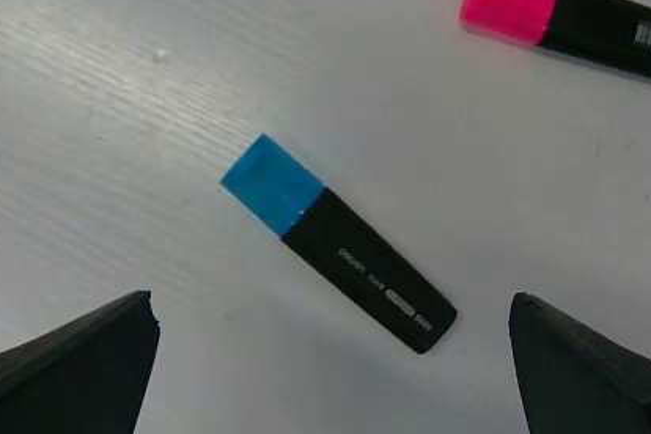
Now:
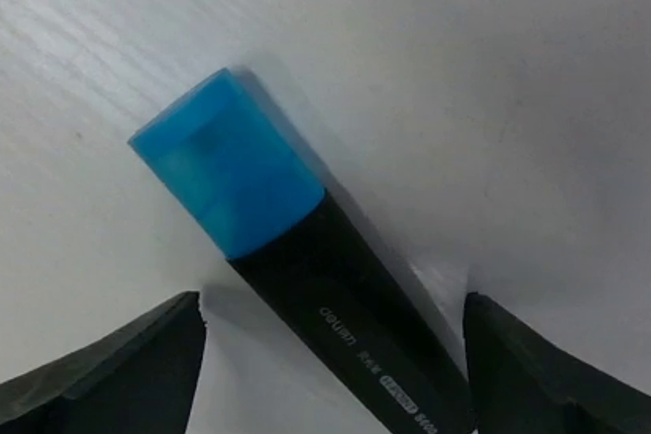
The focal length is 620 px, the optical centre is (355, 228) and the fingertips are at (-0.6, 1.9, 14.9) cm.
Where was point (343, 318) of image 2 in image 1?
[354, 253]
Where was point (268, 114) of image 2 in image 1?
[286, 151]
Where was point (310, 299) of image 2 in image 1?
[331, 246]
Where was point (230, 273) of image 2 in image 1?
[282, 250]
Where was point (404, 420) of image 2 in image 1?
[407, 322]
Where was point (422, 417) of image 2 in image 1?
[419, 317]
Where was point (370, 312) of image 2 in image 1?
[367, 248]
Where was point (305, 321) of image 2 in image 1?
[330, 265]
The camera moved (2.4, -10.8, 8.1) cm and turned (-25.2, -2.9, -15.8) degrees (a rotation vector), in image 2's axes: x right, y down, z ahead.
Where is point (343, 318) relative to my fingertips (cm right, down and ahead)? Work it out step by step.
In image 1: (354, 253)
Lens distortion: small
With the camera's turn undone = (354, 253) rotated by (25.2, 2.9, 15.8) degrees = (420, -27)
Disparity in y = -27 - 318 = -345 px
Pixels from centre = -27 - 228 = -255 px
Depth = (focal length · move down - pixels from centre · move ahead) / disparity = (620 · (-10.8) - (-255) · 8.1) / (-345) = (-6696 - (-2065.5)) / (-345) = -4630.5 / (-345) = 13.4 cm
Right of the camera = (x - centre x) · depth / focal length = (343 - 355) · 13.4 / 620 = -0.3 cm
Down from the camera = (y - centre y) · depth / focal length = (318 - 228) · 13.4 / 620 = 1.9 cm
From the fingertips = (right, down, depth) - fingertips = (-0.3, 1.9, 13.4) - (-0.6, 1.9, 14.9) = (0.3, 0.0, -1.5) cm
Would the fingertips close on that exact spot? maybe
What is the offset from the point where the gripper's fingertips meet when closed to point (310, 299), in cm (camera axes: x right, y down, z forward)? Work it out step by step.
In image 1: (331, 246)
Lens distortion: small
With the camera's turn undone = (331, 246) rotated by (25.2, 2.9, 15.8) degrees = (398, -42)
Disparity in y = -42 - 299 = -341 px
Pixels from centre = -42 - 228 = -270 px
Depth = (focal length · move down - pixels from centre · move ahead) / disparity = (620 · (-10.8) - (-270) · 8.1) / (-341) = (-6696 - (-2187)) / (-341) = -4509 / (-341) = 13.2 cm
Right of the camera = (x - centre x) · depth / focal length = (310 - 355) · 13.2 / 620 = -1.0 cm
Down from the camera = (y - centre y) · depth / focal length = (299 - 228) · 13.2 / 620 = 1.5 cm
From the fingertips = (right, down, depth) - fingertips = (-1.0, 1.5, 13.2) - (-0.6, 1.9, 14.9) = (-0.4, -0.4, -1.7) cm
Would the fingertips close on that exact spot? maybe
